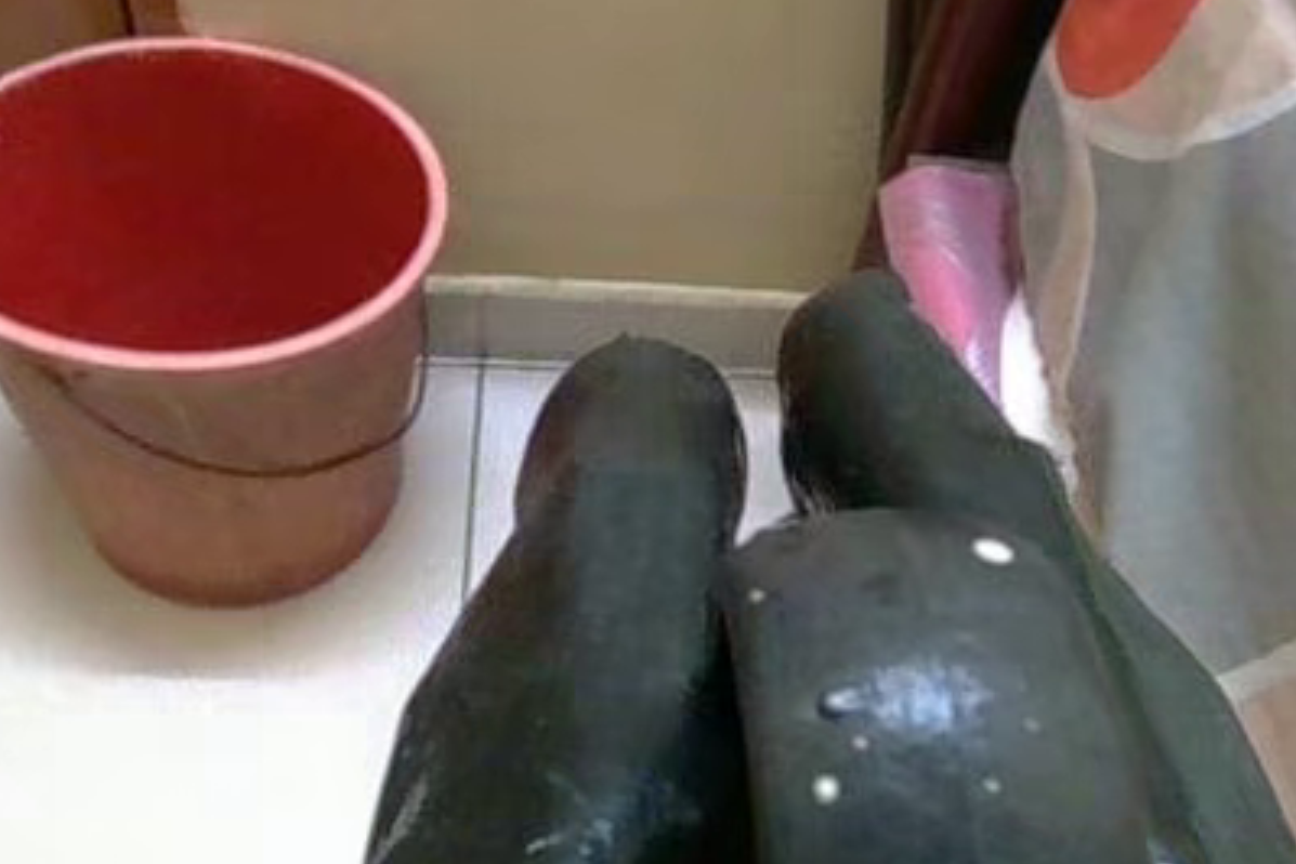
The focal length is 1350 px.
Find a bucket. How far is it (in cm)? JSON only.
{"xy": [177, 235], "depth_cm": 88.5}
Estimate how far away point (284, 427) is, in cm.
73.4
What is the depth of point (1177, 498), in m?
0.487
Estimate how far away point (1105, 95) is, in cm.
57.9
